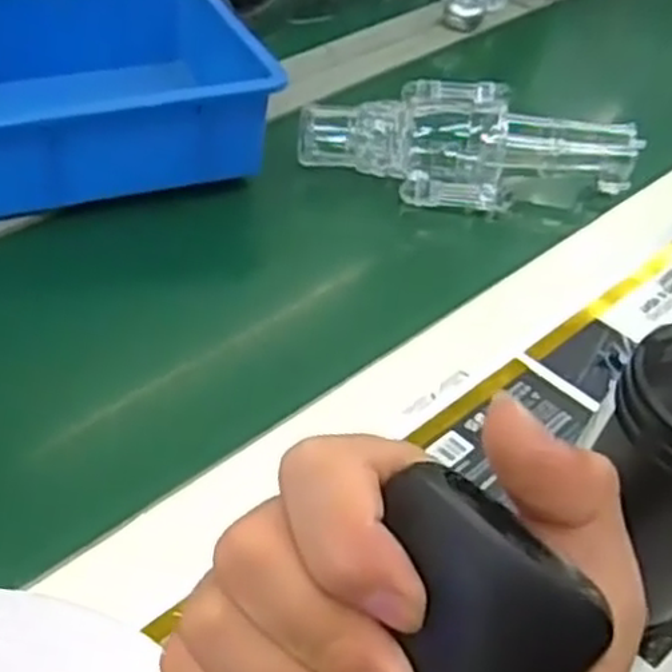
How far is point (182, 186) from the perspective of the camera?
74.7cm

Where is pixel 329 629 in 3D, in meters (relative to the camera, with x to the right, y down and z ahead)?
(-0.002, 0.065, 0.183)

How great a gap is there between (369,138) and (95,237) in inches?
10.31

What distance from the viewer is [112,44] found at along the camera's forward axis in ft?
3.02

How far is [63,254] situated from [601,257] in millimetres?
449

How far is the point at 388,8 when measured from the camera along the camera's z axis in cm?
115.4

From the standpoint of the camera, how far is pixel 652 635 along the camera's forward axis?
0.51 m

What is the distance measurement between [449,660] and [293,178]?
2.138 ft

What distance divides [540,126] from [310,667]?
2.304 feet

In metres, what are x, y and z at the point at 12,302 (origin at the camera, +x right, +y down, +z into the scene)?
(-0.267, -0.027, 0.663)

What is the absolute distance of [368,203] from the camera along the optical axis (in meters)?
0.80

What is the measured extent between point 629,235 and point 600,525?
25.29 inches

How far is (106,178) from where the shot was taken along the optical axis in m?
0.71

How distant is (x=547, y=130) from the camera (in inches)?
32.17

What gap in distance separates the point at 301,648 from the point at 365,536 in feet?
0.10

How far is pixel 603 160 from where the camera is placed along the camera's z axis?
84.2 centimetres

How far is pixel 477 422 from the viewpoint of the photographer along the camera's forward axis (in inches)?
23.77

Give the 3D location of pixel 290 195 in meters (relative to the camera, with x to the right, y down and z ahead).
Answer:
(-0.049, -0.125, 0.797)
